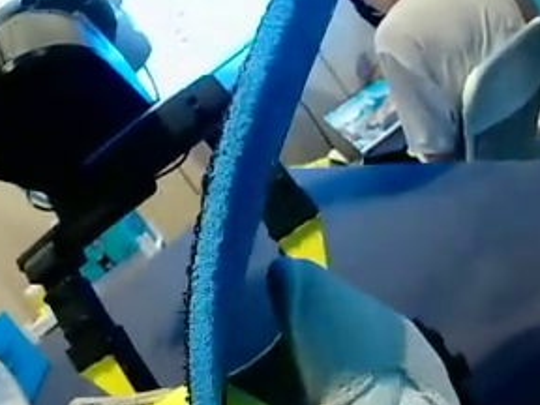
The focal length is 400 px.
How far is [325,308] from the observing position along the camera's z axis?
11.0cm

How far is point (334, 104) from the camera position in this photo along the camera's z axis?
6.526 feet

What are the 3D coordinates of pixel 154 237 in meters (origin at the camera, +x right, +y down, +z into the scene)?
(-0.553, 0.165, 1.848)

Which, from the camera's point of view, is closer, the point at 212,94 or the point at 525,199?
the point at 212,94

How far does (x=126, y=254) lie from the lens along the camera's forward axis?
162.4 cm

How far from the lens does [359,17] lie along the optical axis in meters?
1.884

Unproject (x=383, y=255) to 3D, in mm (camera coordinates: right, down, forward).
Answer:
(100, 45, 335)

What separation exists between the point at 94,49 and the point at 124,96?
2.7cm

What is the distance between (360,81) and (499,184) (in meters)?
1.776

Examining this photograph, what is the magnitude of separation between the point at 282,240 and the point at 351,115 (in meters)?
1.394

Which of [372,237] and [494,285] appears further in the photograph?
[372,237]

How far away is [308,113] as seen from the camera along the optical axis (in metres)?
2.033

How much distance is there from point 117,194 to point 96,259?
1.598 metres

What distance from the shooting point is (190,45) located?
71.99 inches

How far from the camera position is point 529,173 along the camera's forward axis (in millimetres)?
292

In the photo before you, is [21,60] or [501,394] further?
[501,394]

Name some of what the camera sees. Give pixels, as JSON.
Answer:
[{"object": "insole", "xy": [261, 132]}]

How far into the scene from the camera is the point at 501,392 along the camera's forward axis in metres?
0.150
